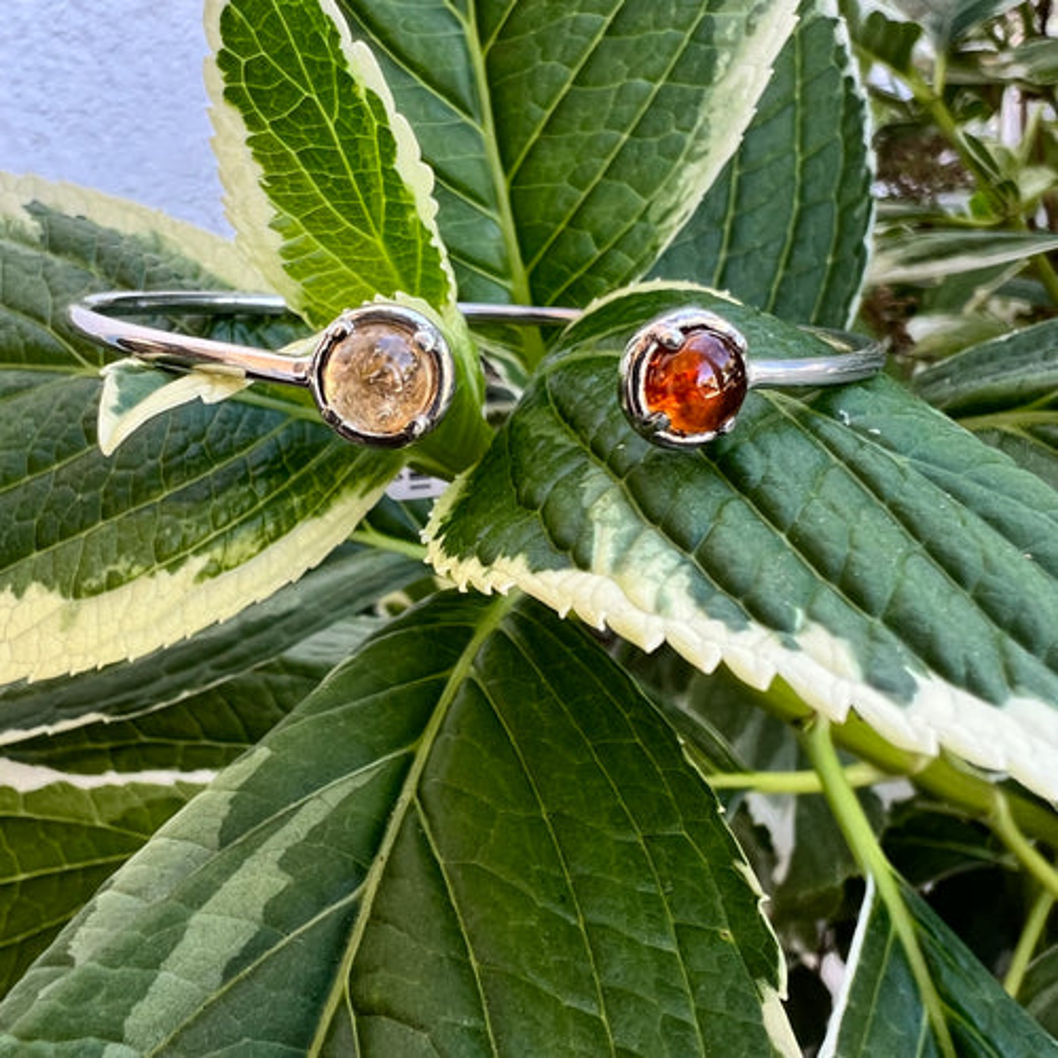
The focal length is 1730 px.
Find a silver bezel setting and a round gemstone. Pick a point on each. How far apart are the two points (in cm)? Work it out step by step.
Silver bezel setting: at (417, 339), depth: about 12.6 cm
Round gemstone: at (379, 379), depth: about 12.6 cm
Gap in the image plane: about 0.4 cm
Depth gap = 12.6 - 12.6 = 0.0 cm
Total distance = sqrt(gap in the image plane^2 + depth gap^2) = sqrt(0.4^2 + 0.0^2) = 0.4 cm
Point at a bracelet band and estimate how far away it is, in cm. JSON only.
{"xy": [420, 379], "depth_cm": 12.7}
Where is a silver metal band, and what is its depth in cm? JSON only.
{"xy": [299, 367], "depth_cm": 12.7}
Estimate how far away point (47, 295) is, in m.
0.157
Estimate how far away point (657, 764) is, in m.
0.137
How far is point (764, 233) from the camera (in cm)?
17.5
